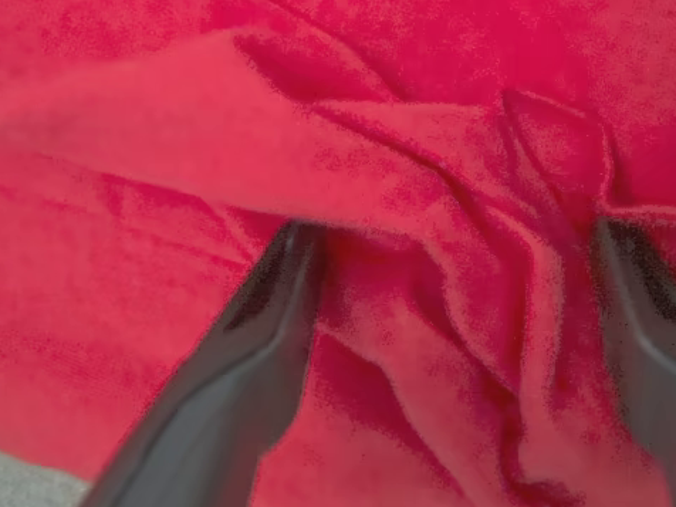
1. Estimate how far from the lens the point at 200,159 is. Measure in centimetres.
10.9 centimetres
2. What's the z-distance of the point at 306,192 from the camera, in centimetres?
10.1 centimetres
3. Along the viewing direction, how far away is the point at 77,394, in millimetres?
145 millimetres
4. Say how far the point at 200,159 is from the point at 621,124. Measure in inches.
2.5 inches
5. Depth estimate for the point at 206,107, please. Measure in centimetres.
10.6 centimetres
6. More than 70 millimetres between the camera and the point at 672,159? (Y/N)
Y
